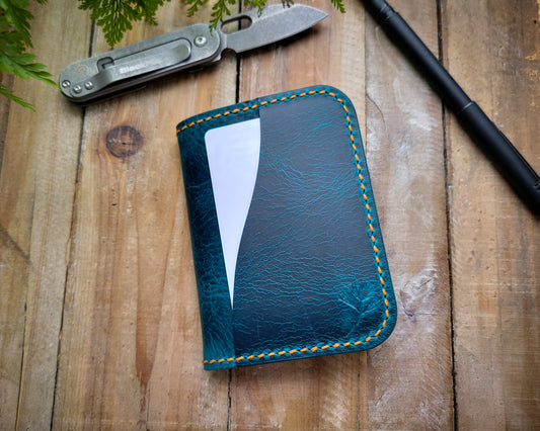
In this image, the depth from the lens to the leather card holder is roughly 0.26 meters.
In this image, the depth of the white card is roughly 0.27 meters.
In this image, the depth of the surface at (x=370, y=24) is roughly 0.29 meters.
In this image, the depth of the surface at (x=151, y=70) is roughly 0.28 meters.
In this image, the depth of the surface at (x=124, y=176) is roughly 0.29 meters.
